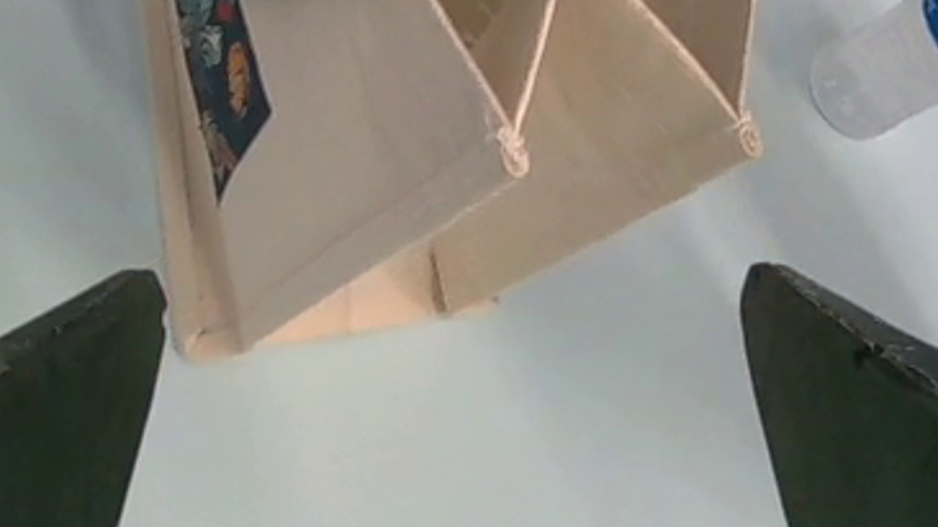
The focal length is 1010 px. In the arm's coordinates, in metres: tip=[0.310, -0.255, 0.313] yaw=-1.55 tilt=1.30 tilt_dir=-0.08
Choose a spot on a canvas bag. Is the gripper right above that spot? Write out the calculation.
Canvas bag: pixel (404, 122)
Where the gripper would land: (190, 485)
Gap right in the picture ≈ 0.019 m
Gap up in the picture ≈ 0.069 m
Picture right, in the arm's axes = (cos(yaw), sin(yaw)) = (cos(-1.55), sin(-1.55)) = (0.021, -1.000)
Picture up, in the arm's axes = (-sin(yaw), cos(yaw)) = (1.000, 0.021)
Move = gap right × picture right + gap up × picture up = 0.019 × (0.021, -1.000) + 0.069 × (1.000, 0.021) = (0.069, -0.018) m
Goal = tip + move = (0.310, -0.255) + (0.069, -0.018) = (0.379, -0.273) m
Length of the move = √(0.069² + (-0.018)²) = 0.071 m
Lined up (within 0.02 m)? 0.071 ≥ 0.02, so no
